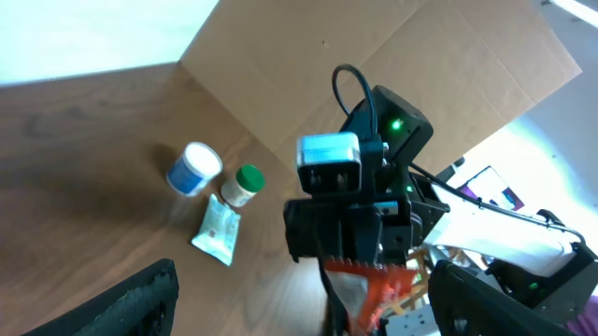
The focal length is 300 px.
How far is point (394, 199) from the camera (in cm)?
24.3
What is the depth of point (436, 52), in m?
0.81
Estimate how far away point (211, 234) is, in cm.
56.8
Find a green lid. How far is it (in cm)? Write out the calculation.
Position in the image: (249, 176)
Opposite edges: (240, 168), (261, 188)
Span in the image = sqrt((261 - 240)^2 + (188 - 168)^2) = 29 px
True span ≈ 6.4 cm
Distance from the camera = focal length * true span / span in the image = 300 * 6.4 / 29 = 66.2 cm
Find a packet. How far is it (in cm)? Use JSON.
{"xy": [215, 241], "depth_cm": 56.5}
